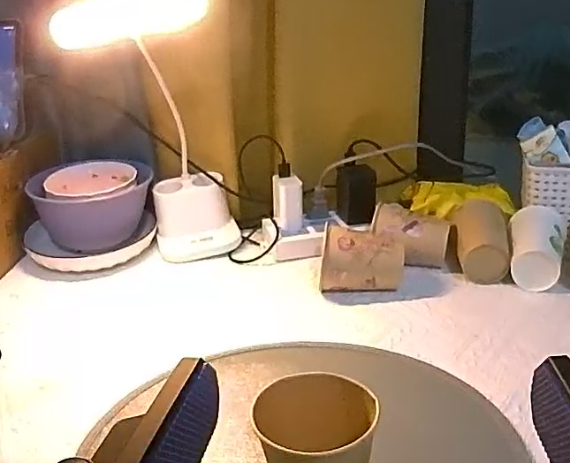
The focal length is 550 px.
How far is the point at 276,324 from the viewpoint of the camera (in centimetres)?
51.3

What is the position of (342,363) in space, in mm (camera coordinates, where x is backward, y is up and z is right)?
(-448, -111, 47)

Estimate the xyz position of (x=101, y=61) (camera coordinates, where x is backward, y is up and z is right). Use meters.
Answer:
(-0.652, 0.214, -0.243)

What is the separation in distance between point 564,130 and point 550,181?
7.4 centimetres

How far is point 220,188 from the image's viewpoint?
2.225 ft

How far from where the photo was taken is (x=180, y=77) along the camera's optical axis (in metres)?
0.622

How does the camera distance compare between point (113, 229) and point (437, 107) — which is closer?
point (113, 229)

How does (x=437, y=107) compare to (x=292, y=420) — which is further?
(x=437, y=107)

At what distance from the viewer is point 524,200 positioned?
1.962 ft

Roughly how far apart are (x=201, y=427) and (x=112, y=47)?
24.48 inches

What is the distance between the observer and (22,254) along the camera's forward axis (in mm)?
644

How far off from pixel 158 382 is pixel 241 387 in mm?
71

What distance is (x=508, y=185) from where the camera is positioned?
2.239 ft

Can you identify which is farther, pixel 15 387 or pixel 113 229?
pixel 113 229

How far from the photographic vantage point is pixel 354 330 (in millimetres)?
496

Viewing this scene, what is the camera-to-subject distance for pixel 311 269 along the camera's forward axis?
61.4cm

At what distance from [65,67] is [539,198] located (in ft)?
2.081
